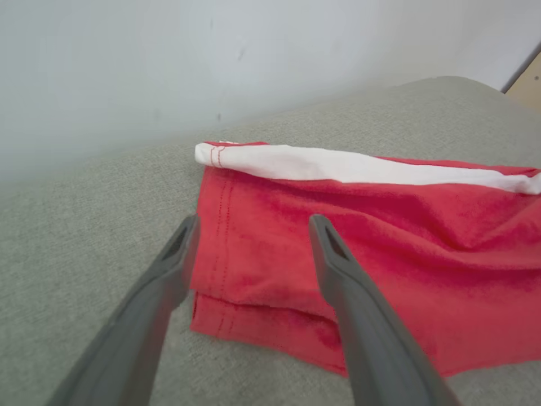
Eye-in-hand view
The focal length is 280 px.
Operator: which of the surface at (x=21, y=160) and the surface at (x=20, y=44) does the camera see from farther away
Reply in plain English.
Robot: The surface at (x=21, y=160), it's more distant.
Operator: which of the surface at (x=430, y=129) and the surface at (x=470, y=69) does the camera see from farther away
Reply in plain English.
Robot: The surface at (x=470, y=69), it's more distant.
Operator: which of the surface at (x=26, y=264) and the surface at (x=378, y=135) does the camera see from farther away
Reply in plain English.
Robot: The surface at (x=378, y=135), it's more distant.
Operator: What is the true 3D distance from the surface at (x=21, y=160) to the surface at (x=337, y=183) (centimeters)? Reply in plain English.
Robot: Just about 32.6 cm.
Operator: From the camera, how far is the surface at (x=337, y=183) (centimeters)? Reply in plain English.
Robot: Somewhere near 18.5 cm.
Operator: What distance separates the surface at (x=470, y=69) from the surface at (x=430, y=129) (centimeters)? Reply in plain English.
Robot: Around 58.2 cm, point to point.
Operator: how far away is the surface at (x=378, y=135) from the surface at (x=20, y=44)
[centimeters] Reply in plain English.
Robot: Estimated: 32.6 cm.
